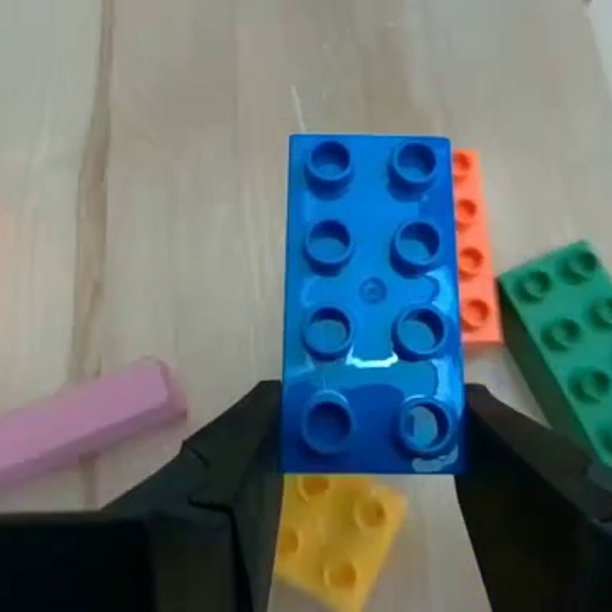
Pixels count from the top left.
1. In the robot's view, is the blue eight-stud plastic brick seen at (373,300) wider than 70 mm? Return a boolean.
false
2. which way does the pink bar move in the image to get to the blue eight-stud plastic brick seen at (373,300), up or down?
up
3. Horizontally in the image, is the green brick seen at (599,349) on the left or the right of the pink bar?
right
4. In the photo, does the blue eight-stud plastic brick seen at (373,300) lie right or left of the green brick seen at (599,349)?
left
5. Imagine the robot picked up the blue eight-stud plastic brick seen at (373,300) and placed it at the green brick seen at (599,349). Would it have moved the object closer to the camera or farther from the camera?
farther
